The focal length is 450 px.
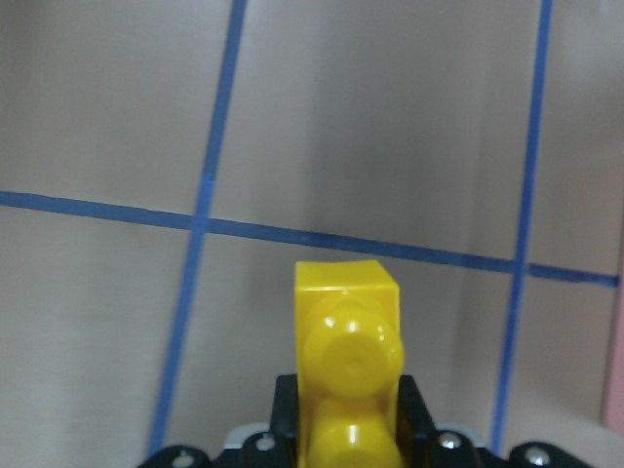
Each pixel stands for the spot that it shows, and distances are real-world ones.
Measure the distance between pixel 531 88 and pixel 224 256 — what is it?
0.882 feet

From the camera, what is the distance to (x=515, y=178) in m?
0.346

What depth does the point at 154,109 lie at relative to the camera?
303 millimetres

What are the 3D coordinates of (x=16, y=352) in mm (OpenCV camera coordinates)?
(-186, 73, 281)

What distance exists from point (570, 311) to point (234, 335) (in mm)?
256

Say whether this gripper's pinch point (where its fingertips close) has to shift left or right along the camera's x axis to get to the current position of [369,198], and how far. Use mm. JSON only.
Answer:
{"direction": "right", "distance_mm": 27}

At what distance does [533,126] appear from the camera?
0.351 m

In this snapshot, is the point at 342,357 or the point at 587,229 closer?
the point at 342,357

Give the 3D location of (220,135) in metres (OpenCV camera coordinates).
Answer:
(-0.064, -0.069, 0.309)

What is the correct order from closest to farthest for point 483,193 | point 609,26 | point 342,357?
point 342,357 → point 483,193 → point 609,26

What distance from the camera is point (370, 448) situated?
0.376ft

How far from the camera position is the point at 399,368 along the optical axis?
12.6 centimetres

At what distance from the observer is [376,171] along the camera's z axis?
0.328 m

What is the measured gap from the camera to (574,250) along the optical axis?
1.153ft

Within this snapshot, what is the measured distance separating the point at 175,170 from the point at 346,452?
0.237 metres

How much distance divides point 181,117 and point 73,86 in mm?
71

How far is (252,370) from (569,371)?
24.2 centimetres

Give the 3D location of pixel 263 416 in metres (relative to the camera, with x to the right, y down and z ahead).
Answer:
(-0.034, 0.122, 0.306)

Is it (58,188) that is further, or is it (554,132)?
(554,132)

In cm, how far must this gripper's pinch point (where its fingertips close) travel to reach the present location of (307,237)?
16.7

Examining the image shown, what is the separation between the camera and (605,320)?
0.353 metres

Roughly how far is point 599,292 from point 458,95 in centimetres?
18.9

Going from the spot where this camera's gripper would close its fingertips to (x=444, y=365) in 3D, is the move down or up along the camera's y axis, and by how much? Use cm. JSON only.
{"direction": "down", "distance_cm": 3.7}

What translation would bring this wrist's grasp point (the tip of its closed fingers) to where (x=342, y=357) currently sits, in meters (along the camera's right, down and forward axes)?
(-0.005, -0.024, -0.037)

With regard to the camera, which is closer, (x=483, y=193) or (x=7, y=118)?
(x=7, y=118)

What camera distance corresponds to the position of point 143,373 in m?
0.294

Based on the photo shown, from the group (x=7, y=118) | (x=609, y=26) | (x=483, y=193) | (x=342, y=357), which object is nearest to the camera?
(x=342, y=357)
